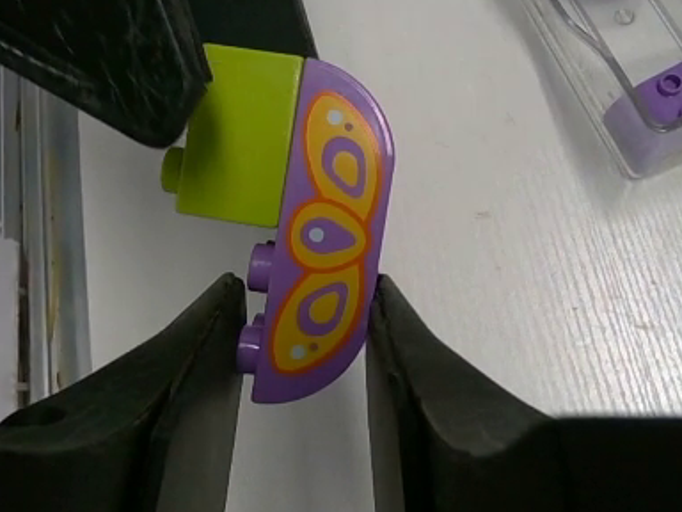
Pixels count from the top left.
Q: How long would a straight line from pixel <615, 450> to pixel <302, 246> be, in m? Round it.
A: My estimate is 0.09 m.
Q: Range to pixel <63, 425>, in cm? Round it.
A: Depth: 7 cm.
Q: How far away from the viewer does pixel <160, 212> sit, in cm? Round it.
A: It's about 36 cm away.
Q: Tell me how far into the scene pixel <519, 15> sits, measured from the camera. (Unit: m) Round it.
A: Its depth is about 0.34 m.
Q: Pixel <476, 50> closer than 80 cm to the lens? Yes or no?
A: yes
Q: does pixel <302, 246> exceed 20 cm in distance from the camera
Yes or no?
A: no
